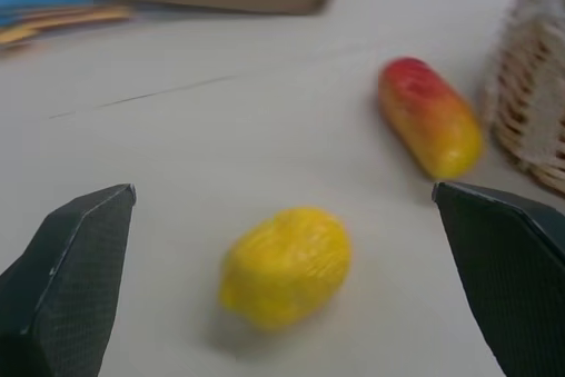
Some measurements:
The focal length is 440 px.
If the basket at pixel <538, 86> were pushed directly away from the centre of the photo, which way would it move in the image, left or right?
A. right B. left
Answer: A
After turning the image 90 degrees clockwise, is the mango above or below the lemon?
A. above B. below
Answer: B
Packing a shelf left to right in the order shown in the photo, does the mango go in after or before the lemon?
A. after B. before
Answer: A
